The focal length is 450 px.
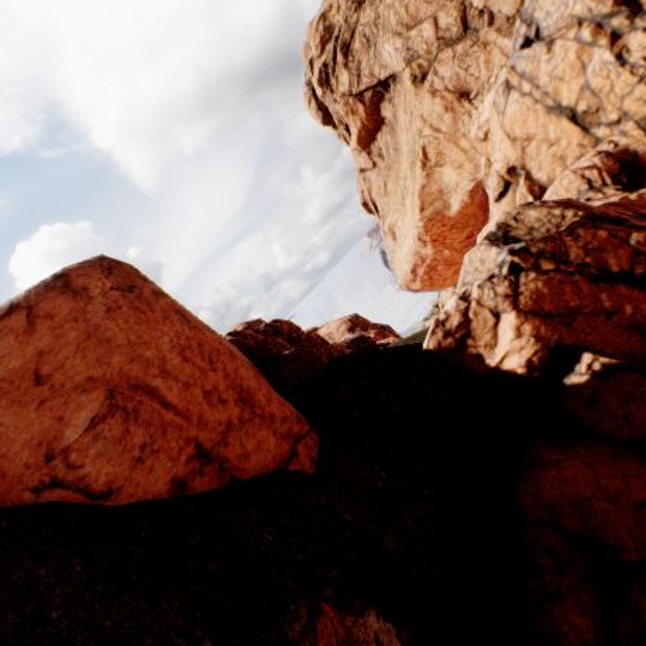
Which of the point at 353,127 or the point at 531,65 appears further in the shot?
the point at 353,127

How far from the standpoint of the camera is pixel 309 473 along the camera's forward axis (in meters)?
7.04

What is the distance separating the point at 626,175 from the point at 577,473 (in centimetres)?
1146

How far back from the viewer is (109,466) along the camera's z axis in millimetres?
6255

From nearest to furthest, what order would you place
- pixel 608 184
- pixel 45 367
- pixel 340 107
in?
pixel 45 367
pixel 608 184
pixel 340 107

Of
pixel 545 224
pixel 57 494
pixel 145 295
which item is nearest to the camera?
pixel 57 494

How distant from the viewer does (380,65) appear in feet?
101

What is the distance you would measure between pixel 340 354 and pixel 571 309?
528 cm

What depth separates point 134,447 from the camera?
638 centimetres

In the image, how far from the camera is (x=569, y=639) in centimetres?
542

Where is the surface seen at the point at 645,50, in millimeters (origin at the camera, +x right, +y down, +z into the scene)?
(10069, -8540, 13154)

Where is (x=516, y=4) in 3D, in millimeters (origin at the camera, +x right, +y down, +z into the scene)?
(10865, -17831, 23807)

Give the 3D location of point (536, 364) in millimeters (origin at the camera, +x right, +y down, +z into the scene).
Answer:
(3971, 749, 8215)

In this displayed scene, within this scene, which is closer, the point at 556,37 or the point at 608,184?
the point at 608,184

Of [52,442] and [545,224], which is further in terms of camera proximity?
[545,224]

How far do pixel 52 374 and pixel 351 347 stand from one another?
25.5 ft

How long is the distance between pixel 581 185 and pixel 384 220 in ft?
74.4

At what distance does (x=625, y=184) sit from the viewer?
13.0 metres

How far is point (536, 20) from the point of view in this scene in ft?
54.8

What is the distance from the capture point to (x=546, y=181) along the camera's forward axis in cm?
1791

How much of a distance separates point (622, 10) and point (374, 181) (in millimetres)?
23177

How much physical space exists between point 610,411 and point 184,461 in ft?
21.9

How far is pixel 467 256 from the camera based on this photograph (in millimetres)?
11079
